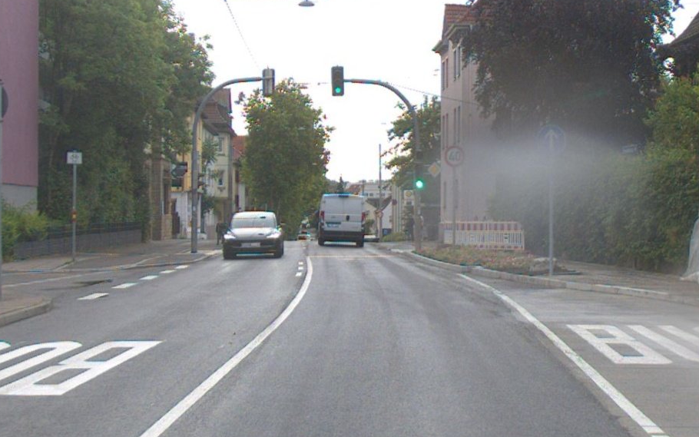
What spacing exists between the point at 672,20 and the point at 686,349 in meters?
34.0

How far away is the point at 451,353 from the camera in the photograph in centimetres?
1297

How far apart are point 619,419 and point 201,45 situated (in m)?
54.4

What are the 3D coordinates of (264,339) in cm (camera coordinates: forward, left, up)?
(1420, 96, -131)

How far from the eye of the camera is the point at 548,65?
43.0 metres

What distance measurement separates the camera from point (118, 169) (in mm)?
55022

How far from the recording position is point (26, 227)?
3653 centimetres

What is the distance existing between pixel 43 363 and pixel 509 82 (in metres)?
35.6

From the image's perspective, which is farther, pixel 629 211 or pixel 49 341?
pixel 629 211

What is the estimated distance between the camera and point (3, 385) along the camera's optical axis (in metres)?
10.8

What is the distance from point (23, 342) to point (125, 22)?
30.2 metres

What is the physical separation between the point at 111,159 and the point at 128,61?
7.26m

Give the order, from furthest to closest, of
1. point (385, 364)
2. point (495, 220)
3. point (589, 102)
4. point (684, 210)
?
point (495, 220), point (589, 102), point (684, 210), point (385, 364)

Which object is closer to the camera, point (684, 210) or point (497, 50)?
point (684, 210)

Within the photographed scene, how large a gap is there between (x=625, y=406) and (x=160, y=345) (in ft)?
19.7

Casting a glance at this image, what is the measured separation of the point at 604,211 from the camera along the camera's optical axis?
30.4 m

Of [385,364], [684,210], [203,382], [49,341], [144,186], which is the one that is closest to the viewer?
[203,382]

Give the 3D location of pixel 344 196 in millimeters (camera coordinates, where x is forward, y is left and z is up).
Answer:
(54943, 222, 918)

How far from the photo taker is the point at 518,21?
44.9m

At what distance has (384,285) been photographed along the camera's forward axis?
78.9 feet

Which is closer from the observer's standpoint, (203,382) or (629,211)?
(203,382)

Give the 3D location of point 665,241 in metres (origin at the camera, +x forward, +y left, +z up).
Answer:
(26.71, -6.89, -0.48)

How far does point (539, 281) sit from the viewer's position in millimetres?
24852
